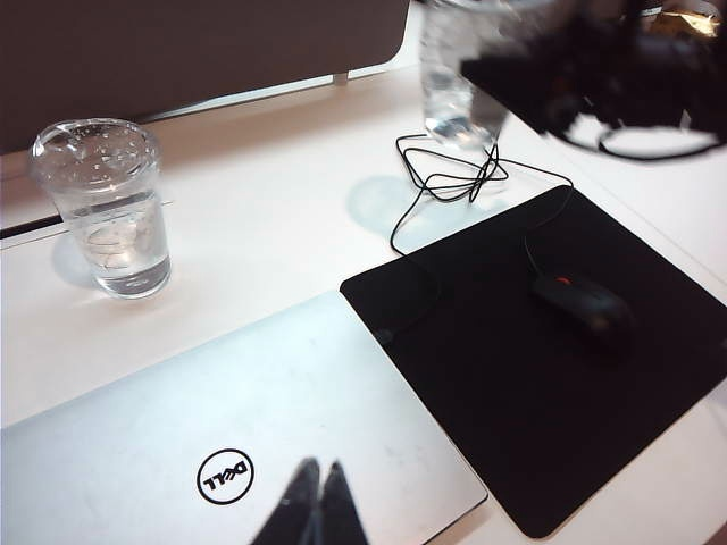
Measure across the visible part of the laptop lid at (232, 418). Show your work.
True size ≈ 31.2 cm
Edge pixels: (28, 418), (432, 418)
Size in pixels = 432 - 28 = 404 px
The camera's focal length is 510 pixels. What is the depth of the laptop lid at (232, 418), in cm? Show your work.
Distance = focal length · true size / size in pixels = 510 · 31.2 / 404 = 39.4 cm
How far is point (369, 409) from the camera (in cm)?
42.9
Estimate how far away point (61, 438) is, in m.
0.385
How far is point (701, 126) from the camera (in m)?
0.337
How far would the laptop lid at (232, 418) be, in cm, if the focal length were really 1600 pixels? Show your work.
Distance = focal length · true size / size in pixels = 1600 · 31.2 / 404 = 123.6 cm
